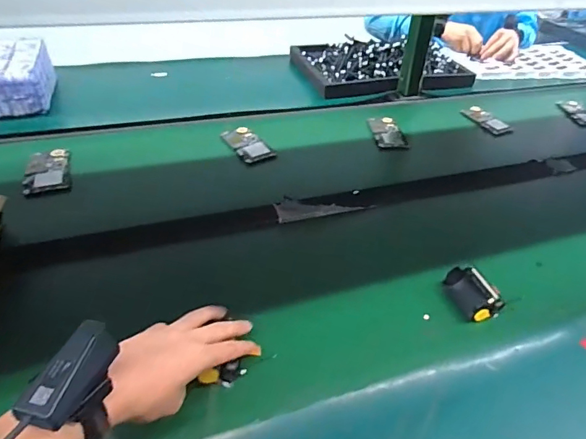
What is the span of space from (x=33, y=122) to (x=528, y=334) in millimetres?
1107

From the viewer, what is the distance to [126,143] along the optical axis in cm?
114.5

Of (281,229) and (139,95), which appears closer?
(281,229)

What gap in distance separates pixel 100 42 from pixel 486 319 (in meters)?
1.44

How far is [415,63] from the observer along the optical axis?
3.253ft

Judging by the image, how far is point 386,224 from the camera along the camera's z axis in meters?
0.79

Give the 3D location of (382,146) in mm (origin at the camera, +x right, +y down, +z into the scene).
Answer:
(184, -150, 901)

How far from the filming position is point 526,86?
1.21 m

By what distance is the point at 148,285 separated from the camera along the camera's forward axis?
2.148 ft

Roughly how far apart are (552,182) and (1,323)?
0.91m

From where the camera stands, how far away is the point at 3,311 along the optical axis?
593 mm

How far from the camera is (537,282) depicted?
641mm

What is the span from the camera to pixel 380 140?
91.5 centimetres

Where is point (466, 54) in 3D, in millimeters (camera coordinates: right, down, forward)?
(509, -483, 1258)

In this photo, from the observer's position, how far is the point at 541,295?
2.015ft

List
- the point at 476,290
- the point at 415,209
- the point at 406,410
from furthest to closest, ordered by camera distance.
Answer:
the point at 415,209, the point at 476,290, the point at 406,410

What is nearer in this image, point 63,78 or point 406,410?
point 406,410

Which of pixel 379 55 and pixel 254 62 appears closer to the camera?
pixel 379 55

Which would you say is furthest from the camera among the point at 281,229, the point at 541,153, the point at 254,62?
the point at 254,62

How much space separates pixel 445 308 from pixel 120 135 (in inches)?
34.68

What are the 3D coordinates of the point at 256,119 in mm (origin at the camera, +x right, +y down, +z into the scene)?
(-79, -226, 1014)

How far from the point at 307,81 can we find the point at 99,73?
0.54 m

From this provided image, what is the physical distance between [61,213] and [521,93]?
3.621ft
